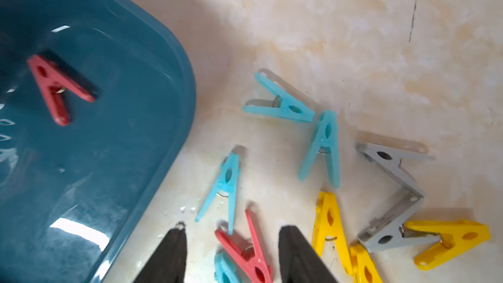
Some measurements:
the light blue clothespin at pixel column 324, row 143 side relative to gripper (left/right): Right.
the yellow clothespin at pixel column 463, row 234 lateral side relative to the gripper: Right.
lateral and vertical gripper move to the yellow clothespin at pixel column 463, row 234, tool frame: 0.167 metres to the right and 0.062 metres down.
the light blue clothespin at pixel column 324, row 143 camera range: 0.185 metres.
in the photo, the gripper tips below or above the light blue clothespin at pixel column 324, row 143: Below.
